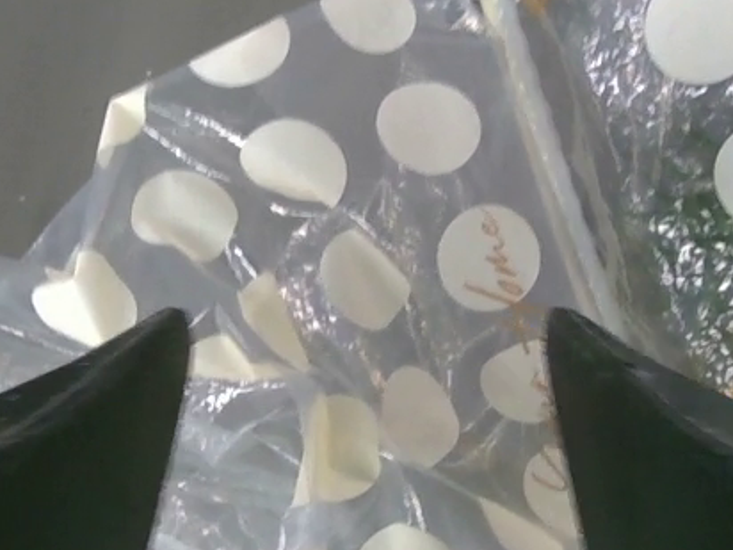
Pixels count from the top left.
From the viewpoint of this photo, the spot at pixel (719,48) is 16.5 centimeters away.
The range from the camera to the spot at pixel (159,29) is 33.0 centimeters.
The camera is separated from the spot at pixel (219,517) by 31.0 centimeters.
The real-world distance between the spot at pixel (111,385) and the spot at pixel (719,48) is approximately 15.6 centimeters.
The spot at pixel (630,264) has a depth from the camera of 21.1 centimeters.
